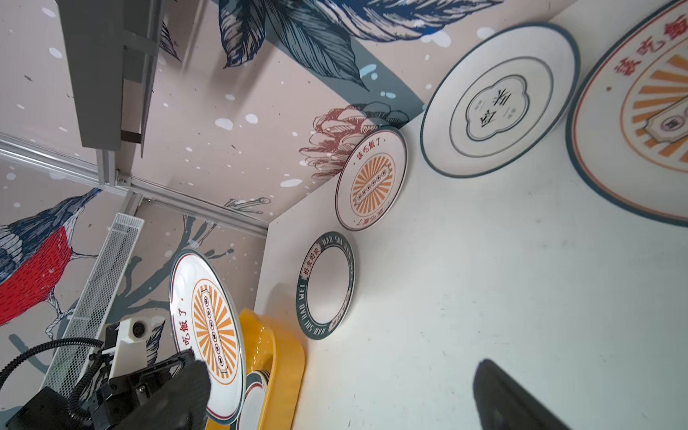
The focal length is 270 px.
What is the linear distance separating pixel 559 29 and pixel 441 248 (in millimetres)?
244

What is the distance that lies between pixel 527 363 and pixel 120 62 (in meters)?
0.42

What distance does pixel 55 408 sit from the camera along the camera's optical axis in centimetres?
31.7

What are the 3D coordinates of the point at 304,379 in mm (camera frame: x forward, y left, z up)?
(469, 69, -272)

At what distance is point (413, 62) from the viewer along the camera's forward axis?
0.39 meters

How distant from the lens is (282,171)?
639mm

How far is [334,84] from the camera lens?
0.43 meters

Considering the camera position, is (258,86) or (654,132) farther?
(258,86)

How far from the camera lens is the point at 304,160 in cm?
60.1

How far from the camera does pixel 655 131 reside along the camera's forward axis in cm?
20.9

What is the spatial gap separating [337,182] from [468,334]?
0.35 metres

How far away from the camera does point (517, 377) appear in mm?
235

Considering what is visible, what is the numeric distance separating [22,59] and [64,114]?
0.354 ft

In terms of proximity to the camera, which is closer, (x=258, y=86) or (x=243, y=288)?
(x=258, y=86)

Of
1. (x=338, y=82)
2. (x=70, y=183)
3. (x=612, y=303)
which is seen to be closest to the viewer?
(x=612, y=303)

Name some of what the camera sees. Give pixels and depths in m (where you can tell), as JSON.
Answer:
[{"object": "emblem plate", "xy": [499, 99], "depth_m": 0.324}, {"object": "large sunburst plate", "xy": [665, 120]}]

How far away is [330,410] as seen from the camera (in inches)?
15.68

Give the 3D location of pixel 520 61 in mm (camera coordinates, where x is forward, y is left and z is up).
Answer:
(315, -203, 166)
